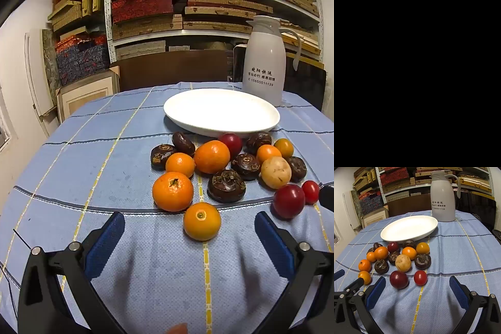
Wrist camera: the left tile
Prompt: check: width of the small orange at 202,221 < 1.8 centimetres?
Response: No.

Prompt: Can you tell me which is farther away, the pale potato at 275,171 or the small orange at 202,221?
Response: My answer is the pale potato.

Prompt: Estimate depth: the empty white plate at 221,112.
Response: That's 36 centimetres.

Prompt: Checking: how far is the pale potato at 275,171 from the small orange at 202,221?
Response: Somewhere around 11 centimetres.

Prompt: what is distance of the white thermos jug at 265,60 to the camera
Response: Estimated at 33 centimetres.

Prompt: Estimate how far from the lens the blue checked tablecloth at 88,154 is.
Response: Around 27 centimetres.

